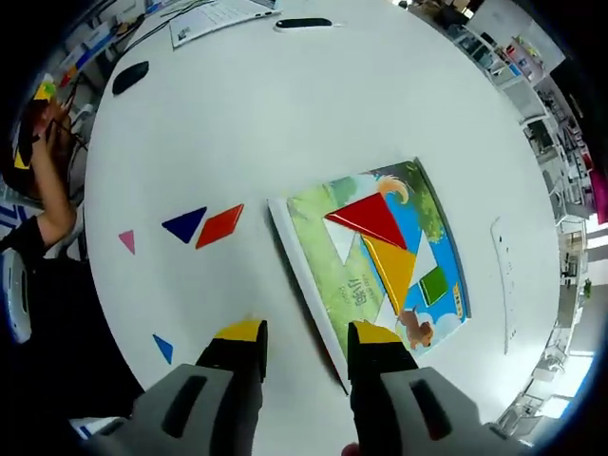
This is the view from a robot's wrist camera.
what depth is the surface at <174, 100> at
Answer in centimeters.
Its depth is about 20.2 cm.

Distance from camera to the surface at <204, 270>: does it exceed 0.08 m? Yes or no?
Yes

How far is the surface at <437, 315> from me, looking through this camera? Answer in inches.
I'd say 6.5 in.

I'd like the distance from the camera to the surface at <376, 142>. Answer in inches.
It's roughly 8.5 in from the lens.

